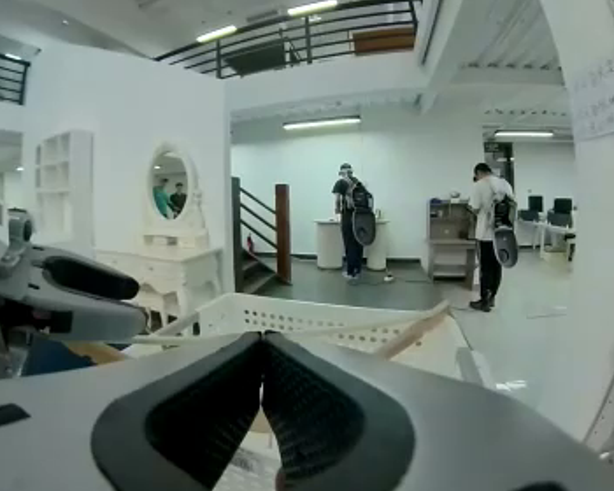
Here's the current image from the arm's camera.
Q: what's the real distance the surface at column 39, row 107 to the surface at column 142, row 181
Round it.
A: It comes to 2.5 meters.
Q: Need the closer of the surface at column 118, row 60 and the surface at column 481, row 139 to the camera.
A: The surface at column 118, row 60, I think.
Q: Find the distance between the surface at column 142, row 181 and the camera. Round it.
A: Close to 2.0 meters.
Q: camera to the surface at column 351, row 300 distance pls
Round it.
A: Somewhere near 3.1 meters.
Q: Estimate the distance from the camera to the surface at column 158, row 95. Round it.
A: Close to 1.8 meters.
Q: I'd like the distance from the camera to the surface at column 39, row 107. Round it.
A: Roughly 2.2 meters from the viewpoint.
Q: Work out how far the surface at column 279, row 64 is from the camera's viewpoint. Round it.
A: 3.3 meters or so.
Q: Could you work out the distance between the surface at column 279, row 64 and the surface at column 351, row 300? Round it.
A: About 3.4 meters, straight-line.
